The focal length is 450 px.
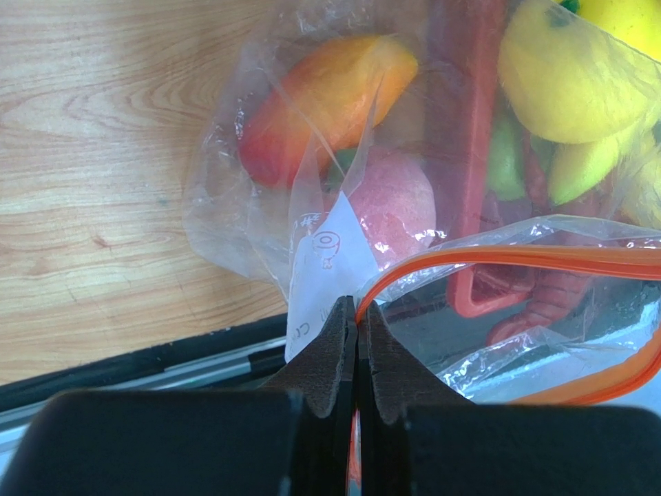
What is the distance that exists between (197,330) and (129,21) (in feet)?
0.669

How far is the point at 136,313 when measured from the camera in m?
0.315

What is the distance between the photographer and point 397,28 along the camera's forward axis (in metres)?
0.256

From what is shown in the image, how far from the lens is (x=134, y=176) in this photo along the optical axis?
10.77 inches

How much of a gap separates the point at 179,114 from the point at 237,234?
0.265 feet

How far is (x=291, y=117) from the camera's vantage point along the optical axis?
0.237 meters

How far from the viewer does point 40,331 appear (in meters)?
0.297

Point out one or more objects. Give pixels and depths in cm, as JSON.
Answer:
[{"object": "zip-top bag", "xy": [255, 207], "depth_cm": 28.0}]

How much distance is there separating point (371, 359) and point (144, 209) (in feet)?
0.768

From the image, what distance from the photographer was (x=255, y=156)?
254 millimetres

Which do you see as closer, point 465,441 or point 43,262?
point 465,441

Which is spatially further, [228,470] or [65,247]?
[65,247]

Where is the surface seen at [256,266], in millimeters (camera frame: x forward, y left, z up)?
(320, 52, -13)

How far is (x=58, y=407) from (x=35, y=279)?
0.295 meters

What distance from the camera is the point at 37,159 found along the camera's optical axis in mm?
253

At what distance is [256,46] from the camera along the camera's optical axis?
26.1 cm

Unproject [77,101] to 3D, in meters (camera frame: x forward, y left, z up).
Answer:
(0.247, 0.135, 0.078)

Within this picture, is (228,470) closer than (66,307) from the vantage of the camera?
Yes
